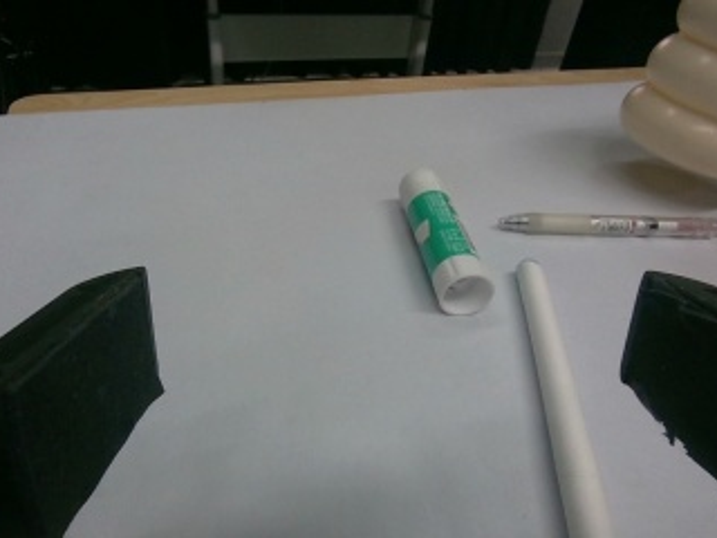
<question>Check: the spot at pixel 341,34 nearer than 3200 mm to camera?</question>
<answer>Yes</answer>
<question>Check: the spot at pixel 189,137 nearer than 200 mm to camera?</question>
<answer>No</answer>
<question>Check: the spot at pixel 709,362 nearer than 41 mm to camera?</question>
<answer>No</answer>
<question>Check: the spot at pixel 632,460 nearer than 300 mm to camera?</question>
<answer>Yes</answer>
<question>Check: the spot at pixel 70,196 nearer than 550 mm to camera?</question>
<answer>Yes</answer>
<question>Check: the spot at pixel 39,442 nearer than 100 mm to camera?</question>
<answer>Yes</answer>
